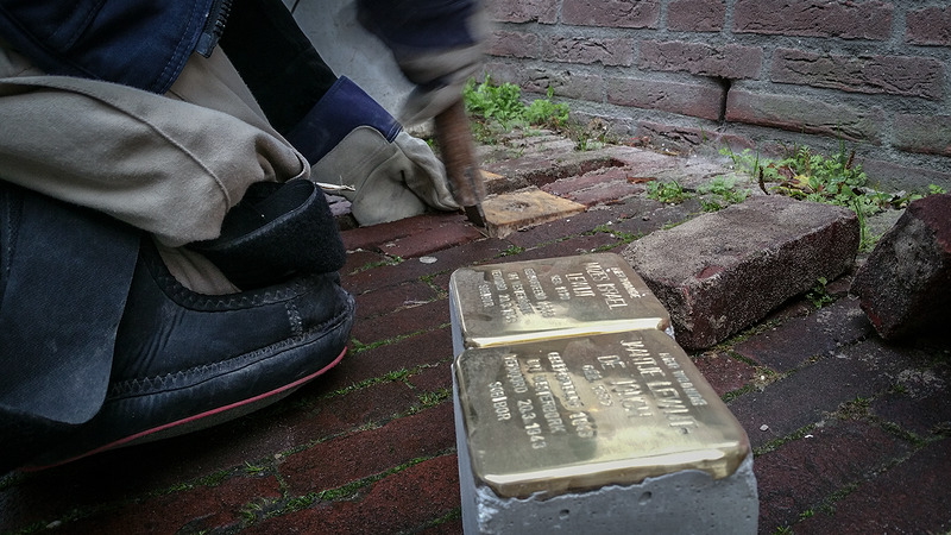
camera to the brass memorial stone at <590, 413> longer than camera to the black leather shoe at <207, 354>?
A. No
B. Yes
A
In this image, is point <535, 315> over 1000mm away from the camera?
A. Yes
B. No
B
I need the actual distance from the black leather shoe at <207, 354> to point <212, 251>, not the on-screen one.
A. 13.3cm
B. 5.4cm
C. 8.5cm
B
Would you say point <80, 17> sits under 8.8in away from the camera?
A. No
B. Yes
A
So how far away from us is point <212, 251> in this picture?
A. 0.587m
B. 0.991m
A
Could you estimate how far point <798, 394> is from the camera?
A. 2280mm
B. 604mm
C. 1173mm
B
